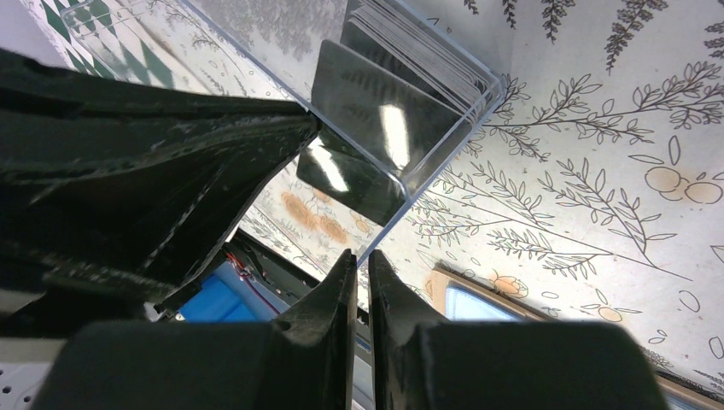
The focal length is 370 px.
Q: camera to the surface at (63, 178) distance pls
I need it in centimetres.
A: ~8.0 cm
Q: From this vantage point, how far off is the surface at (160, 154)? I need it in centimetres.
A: ~9.7 cm
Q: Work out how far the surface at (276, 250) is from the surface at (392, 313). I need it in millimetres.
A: ~369 mm
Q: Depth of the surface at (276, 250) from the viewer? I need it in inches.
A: ~17.0 in
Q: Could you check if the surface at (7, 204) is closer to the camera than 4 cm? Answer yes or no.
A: No
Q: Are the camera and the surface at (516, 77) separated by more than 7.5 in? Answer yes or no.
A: No
